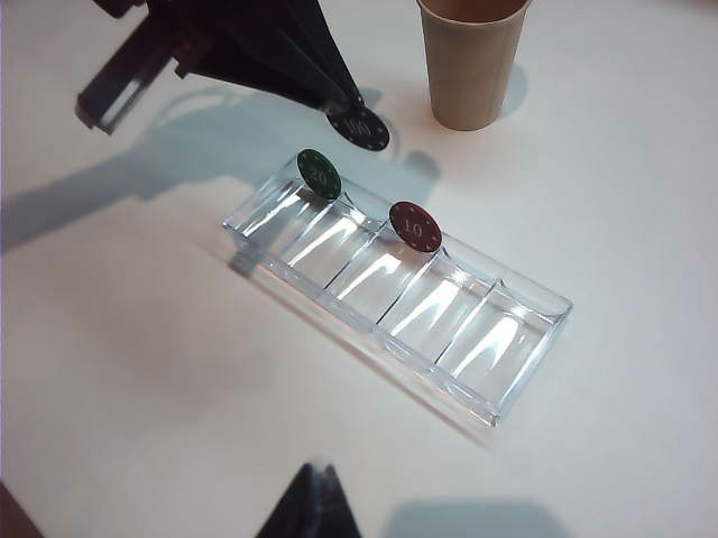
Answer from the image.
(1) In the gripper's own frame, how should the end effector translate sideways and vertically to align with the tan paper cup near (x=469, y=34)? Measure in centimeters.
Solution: right by 6.5 cm and up by 4.1 cm
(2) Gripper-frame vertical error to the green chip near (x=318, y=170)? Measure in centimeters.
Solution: down by 4.3 cm
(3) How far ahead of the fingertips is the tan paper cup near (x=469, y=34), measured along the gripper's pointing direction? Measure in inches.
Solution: approximately 10.7 in
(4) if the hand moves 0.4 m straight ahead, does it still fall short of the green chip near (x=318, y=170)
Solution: no
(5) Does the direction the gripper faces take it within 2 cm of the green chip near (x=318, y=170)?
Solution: no
